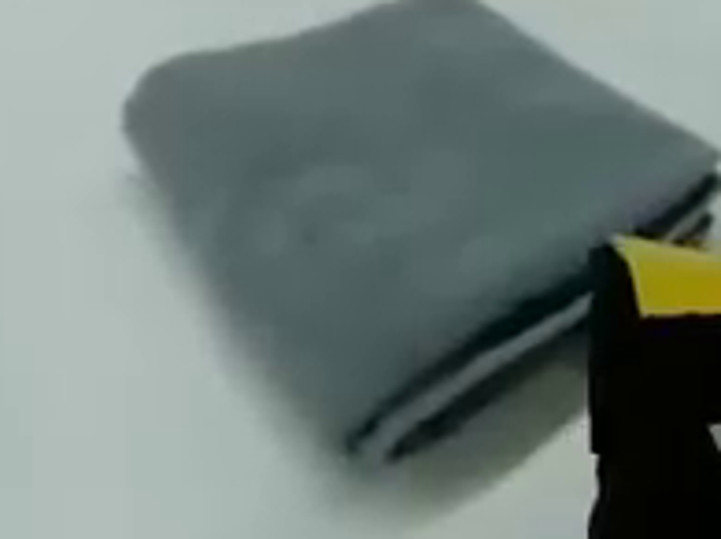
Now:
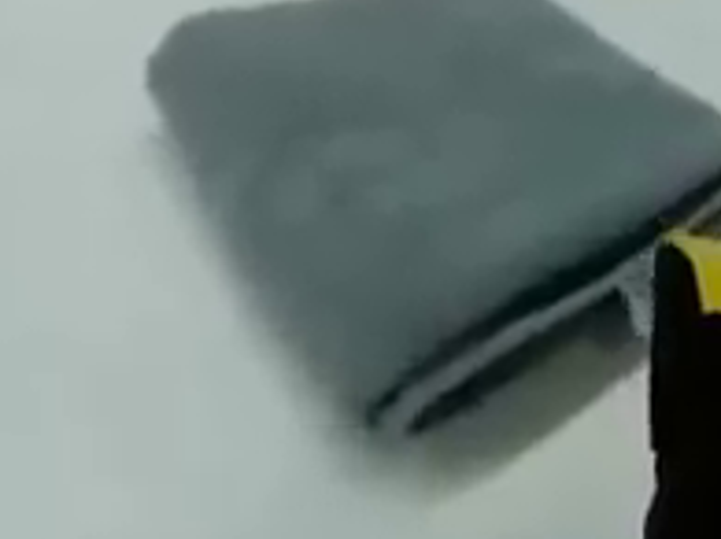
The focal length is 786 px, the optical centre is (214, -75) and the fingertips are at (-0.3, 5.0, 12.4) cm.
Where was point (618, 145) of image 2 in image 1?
[589, 172]
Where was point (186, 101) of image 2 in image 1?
[162, 143]
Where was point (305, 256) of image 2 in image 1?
[280, 292]
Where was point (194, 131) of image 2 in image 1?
[170, 171]
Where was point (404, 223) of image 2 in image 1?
[377, 255]
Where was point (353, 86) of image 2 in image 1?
[324, 123]
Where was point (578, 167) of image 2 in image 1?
[548, 195]
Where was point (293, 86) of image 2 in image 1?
[266, 125]
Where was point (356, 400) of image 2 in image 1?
[336, 431]
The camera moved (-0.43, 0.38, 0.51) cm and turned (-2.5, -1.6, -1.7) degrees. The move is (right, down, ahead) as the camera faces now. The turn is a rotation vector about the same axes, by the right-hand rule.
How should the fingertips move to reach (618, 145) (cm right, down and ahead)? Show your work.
Same point in image 1: (589, 172)
Lens distortion: too large to triangulate
Depth by eye ≈ 22.9 cm
Right of the camera ≈ 13.5 cm
Down from the camera ≈ 7.3 cm
Offset = (right, down, depth) - fingertips = (13.5, 7.3, 22.9) - (-0.3, 5.0, 12.4) = (13.8, 2.3, 10.5) cm
Would closing now pinch that exact spot? no
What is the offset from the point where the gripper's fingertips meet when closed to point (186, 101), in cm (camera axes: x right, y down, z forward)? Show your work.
Same point in image 1: (162, 143)
Lens distortion: small
With the camera's turn undone = (162, 143) rotated by (2.5, 1.6, 1.7) degrees = (179, 105)
Disparity in x = 179 - 186 = -7 px, too small to triangulate
Depth by eye ≈ 29.2 cm
Right of the camera ≈ -1.0 cm
Down from the camera ≈ 6.7 cm
Offset = (right, down, depth) - fingertips = (-1.0, 6.7, 29.2) - (-0.3, 5.0, 12.4) = (-0.7, 1.7, 16.8) cm
Would closing now pinch that exact spot? no
